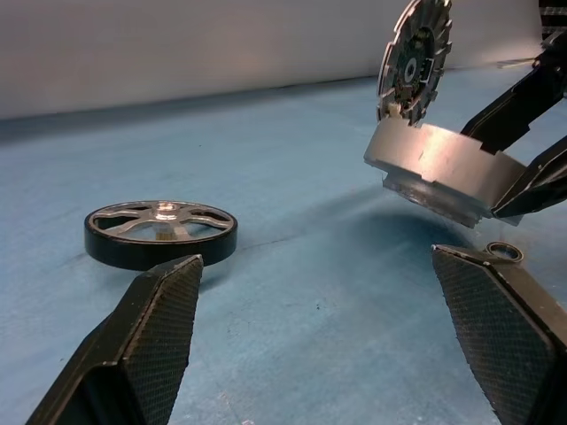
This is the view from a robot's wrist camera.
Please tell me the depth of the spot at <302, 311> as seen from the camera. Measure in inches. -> 7.2
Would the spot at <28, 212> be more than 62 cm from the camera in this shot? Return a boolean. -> False
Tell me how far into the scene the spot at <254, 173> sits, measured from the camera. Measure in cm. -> 32.8
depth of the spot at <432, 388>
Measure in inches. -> 5.8
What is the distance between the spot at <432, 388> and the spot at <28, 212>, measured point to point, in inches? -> 11.7
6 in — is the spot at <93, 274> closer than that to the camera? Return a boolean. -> False
